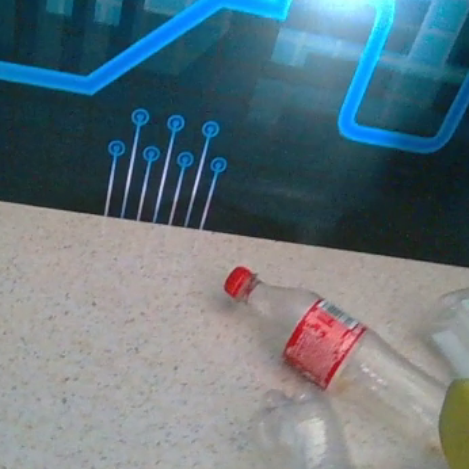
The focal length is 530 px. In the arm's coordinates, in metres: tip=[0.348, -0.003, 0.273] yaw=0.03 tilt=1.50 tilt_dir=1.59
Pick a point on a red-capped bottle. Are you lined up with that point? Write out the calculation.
Red-capped bottle: pixel (334, 342)
Going straight down, the gripper lands: below the image
Offset right in the image ~ 0.161 m
Offset up in the image ~ 0.247 m
Image right, in the arm's axes = (cos(yaw), sin(yaw)) = (cos(0.03), sin(0.03)) = (1.000, 0.030)
Image up, in the arm's axes = (-sin(yaw), cos(yaw)) = (-0.030, 1.000)
Move = offset right * image right + offset up * image up = 0.161 * (1.000, 0.030) + 0.247 * (-0.030, 1.000) = (0.154, 0.252) m
New position = tip + move = (0.348, -0.003) + (0.154, 0.252) = (0.502, 0.249) m
Length of the move = sqrt(0.154**2 + 0.252**2) = 0.295 m
Lined up (within 0.02 m)? 0.295 >= 0.02, so no
